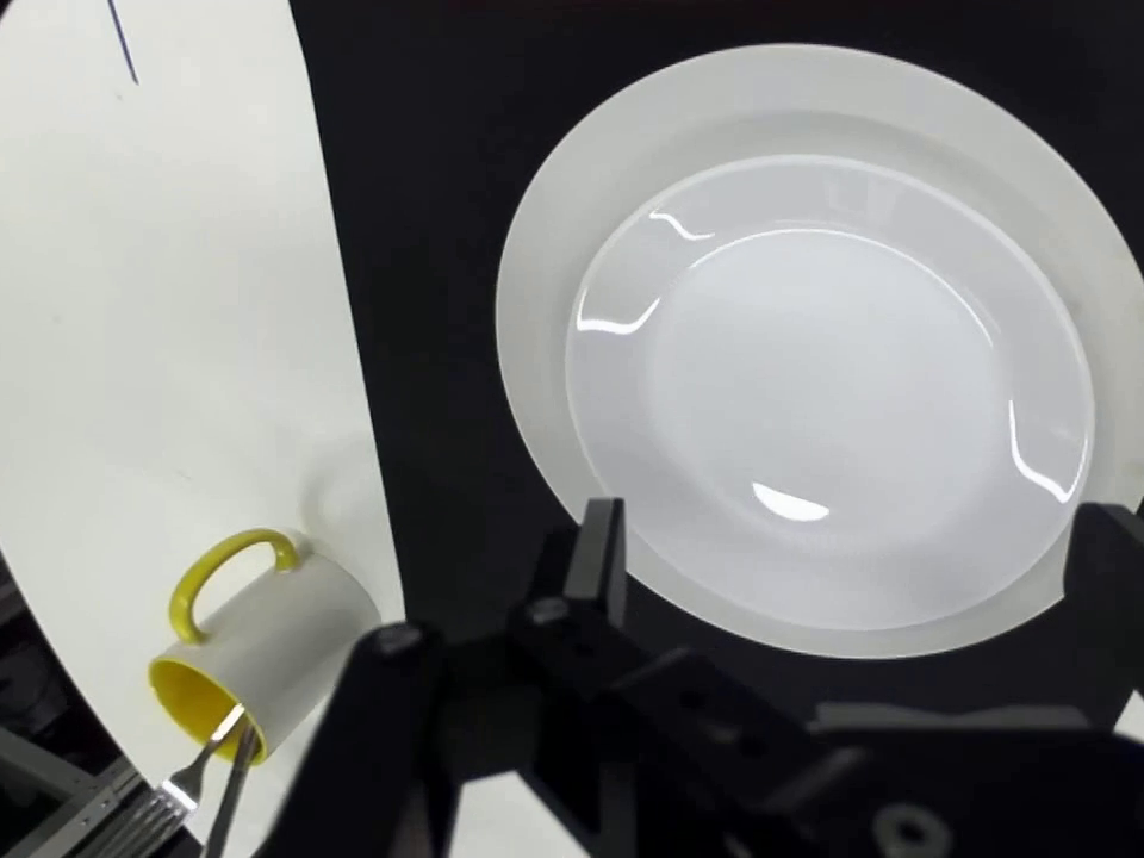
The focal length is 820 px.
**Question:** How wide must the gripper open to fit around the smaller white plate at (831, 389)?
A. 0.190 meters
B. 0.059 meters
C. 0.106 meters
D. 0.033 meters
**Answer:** A. 0.190 meters

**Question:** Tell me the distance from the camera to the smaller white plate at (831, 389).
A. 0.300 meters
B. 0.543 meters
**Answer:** A. 0.300 meters

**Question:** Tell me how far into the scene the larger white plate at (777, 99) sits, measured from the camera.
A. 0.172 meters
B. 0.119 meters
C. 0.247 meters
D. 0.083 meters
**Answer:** C. 0.247 meters

